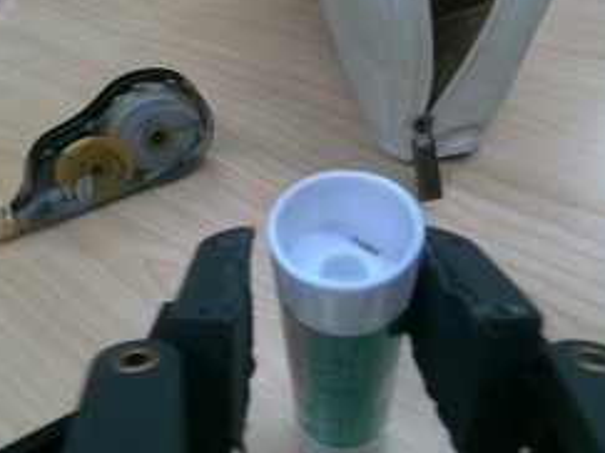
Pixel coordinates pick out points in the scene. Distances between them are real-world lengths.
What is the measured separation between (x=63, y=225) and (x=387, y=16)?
5.89 inches

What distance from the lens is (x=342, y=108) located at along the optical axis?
26.0 centimetres

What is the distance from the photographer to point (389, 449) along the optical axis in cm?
15.6

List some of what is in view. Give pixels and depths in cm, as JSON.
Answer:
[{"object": "green glue stick", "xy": [339, 362], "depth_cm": 9.2}, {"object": "correction tape dispenser", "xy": [108, 148], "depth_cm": 20.7}]

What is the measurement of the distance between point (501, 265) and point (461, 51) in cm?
7.8

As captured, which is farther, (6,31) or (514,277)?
(6,31)

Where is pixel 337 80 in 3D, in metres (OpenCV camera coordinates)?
(0.017, -0.073, 0.275)

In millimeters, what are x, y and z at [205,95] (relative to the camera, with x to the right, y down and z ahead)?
(-49, -66, 273)

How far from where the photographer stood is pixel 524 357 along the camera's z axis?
7.1cm

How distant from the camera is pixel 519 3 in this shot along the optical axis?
0.183 meters

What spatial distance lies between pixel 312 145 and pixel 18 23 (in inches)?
8.77

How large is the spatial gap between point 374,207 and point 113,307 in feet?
0.431

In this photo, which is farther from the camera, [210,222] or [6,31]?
[6,31]

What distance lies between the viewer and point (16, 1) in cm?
35.5

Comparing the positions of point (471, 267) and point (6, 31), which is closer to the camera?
point (471, 267)

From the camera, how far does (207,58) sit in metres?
0.296

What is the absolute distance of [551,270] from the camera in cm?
19.4

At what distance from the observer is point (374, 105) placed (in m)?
0.224
